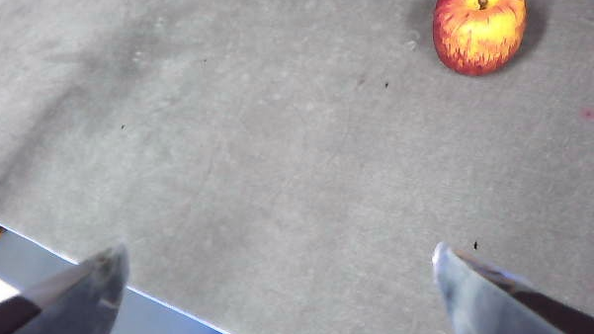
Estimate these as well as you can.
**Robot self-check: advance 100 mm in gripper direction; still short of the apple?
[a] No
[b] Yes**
[b] Yes

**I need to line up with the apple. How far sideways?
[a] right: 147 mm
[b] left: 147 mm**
[a] right: 147 mm

